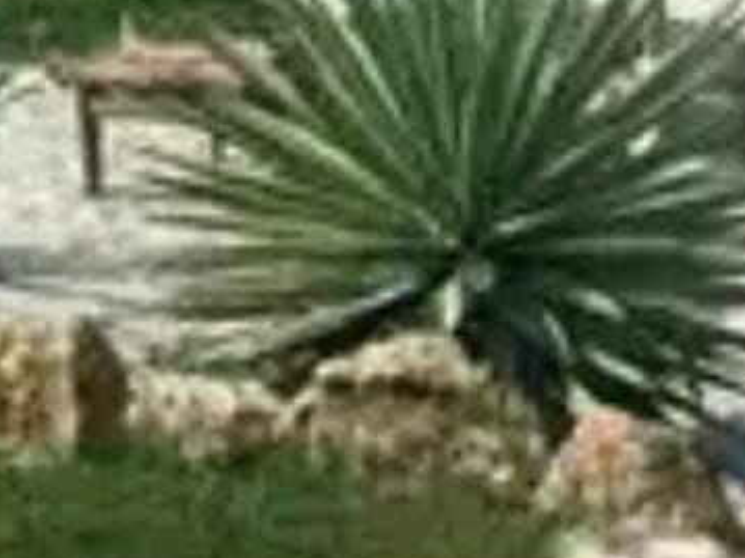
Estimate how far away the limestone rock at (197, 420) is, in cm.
785.9
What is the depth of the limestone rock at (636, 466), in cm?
736.7
